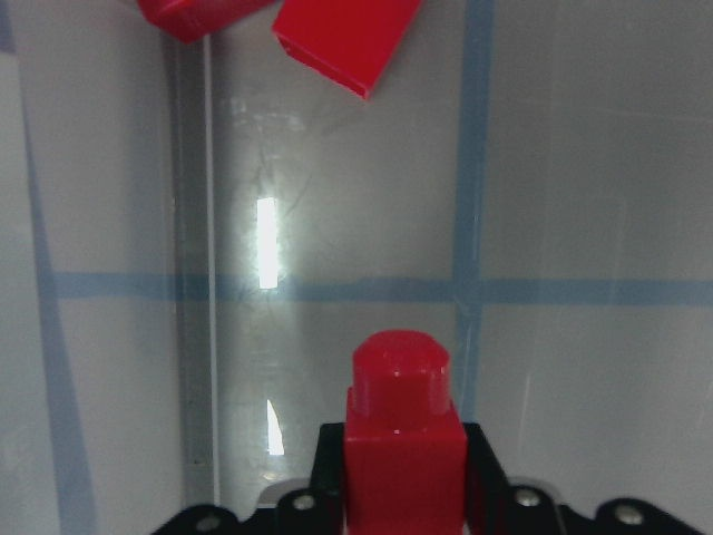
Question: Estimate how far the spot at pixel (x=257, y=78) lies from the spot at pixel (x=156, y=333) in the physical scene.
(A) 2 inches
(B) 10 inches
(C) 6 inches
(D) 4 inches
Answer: D

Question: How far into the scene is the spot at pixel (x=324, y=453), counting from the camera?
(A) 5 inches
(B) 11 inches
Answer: A

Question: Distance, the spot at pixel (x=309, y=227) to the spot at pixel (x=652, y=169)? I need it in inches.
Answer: 5 inches

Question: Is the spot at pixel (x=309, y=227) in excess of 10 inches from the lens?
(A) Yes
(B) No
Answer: B

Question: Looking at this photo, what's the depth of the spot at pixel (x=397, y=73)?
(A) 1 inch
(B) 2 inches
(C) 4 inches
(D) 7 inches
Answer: D

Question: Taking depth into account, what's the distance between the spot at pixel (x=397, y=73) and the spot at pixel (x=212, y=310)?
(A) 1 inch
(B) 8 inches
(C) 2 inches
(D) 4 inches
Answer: D

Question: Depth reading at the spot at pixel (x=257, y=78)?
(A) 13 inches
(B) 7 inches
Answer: B

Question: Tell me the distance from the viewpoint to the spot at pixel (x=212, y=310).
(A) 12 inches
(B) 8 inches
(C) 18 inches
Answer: B

